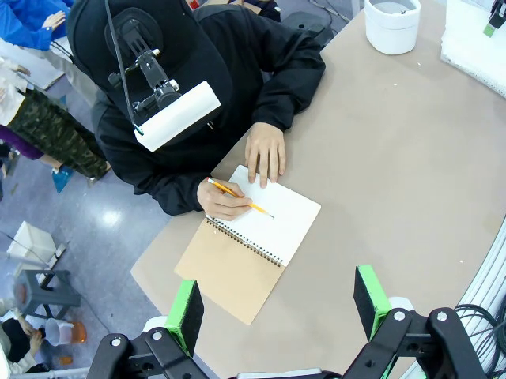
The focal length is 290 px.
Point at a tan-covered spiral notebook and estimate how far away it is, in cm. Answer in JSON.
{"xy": [253, 237], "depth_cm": 58.2}
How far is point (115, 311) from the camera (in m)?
1.59
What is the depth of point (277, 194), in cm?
59.6
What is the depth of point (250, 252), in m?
0.57
